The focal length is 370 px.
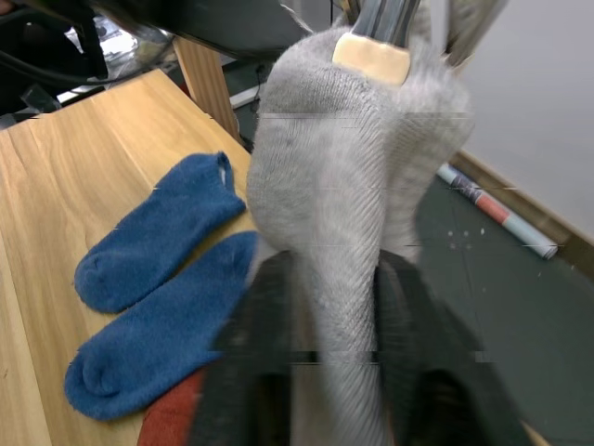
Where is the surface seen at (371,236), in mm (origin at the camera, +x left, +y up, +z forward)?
(-17, -3, 86)

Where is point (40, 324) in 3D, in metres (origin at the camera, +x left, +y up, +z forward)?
(0.202, -0.080, 0.280)

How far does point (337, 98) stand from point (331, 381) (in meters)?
0.07

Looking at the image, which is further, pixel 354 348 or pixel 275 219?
pixel 275 219

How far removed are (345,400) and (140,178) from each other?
1.153ft

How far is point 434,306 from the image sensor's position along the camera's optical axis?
71mm

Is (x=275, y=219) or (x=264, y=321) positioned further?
(x=275, y=219)

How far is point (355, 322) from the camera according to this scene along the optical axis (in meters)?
0.08

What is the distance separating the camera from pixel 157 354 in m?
0.25

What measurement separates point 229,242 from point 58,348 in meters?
0.15

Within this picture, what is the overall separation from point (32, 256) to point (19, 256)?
1.2cm

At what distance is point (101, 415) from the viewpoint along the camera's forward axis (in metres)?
0.23

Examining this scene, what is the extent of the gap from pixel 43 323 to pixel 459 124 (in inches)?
12.71

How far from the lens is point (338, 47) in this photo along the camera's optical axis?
0.10 metres

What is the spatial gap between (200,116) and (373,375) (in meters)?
0.39

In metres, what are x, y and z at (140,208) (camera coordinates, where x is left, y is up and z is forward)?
(0.143, 0.012, 0.328)

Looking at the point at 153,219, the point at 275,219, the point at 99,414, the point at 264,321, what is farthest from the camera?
the point at 153,219

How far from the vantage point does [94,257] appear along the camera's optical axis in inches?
11.28

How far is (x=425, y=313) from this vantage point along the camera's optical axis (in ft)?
0.23

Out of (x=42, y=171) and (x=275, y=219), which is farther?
(x=42, y=171)

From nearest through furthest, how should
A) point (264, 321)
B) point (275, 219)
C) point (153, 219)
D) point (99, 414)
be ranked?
point (264, 321) < point (275, 219) < point (99, 414) < point (153, 219)

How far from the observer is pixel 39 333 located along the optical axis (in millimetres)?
276

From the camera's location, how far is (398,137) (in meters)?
0.09
